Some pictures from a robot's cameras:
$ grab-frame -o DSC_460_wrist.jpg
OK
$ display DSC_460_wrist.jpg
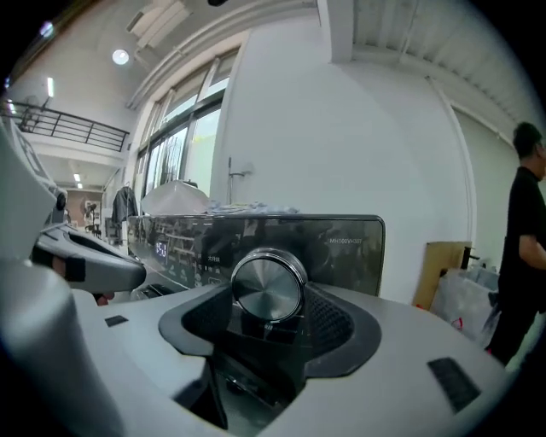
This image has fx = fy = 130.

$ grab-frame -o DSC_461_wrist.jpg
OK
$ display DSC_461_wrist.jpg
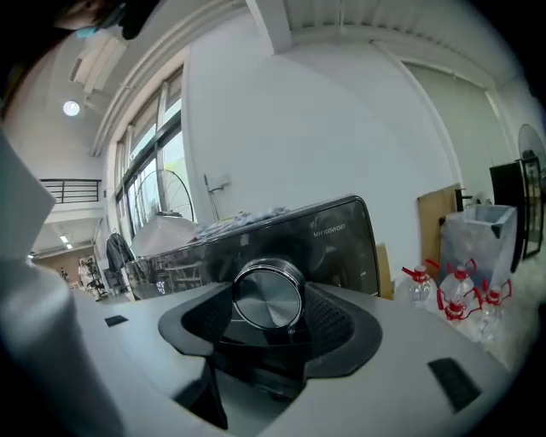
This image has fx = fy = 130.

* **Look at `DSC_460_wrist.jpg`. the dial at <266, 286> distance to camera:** 9.4 cm
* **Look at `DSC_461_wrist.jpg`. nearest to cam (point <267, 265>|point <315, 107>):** point <267, 265>
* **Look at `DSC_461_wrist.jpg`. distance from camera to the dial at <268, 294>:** 9.6 cm
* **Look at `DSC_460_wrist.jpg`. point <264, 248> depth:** 11.5 cm
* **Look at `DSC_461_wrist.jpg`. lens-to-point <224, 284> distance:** 9.2 cm
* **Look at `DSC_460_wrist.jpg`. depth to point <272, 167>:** 88.0 cm
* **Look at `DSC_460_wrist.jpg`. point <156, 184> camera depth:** 179.2 cm
